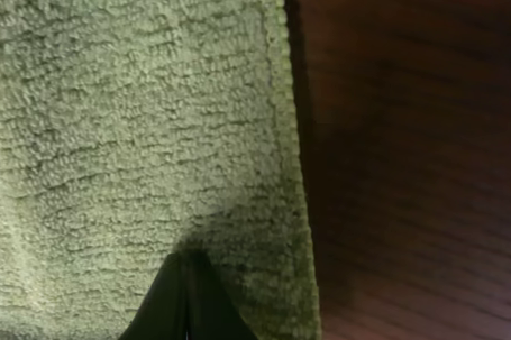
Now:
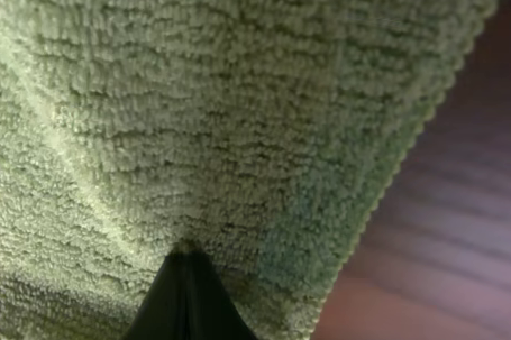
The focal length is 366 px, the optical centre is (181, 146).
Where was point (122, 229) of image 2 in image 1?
out of view
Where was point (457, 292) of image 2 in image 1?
out of view
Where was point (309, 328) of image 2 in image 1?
out of view
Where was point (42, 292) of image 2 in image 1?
out of view
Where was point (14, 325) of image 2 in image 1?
out of view
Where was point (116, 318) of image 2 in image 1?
out of view
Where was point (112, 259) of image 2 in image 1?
out of view
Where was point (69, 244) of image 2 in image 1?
out of view
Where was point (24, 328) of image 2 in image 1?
out of view
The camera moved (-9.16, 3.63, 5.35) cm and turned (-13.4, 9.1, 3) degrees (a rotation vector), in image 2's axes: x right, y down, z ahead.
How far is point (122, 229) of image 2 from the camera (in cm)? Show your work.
Same point in image 1: out of view, so can't triangulate
Depth by eye ≈ 8.9 cm
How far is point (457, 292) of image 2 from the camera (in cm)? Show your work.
Same point in image 1: out of view, so can't triangulate
Depth by eye ≈ 9.6 cm
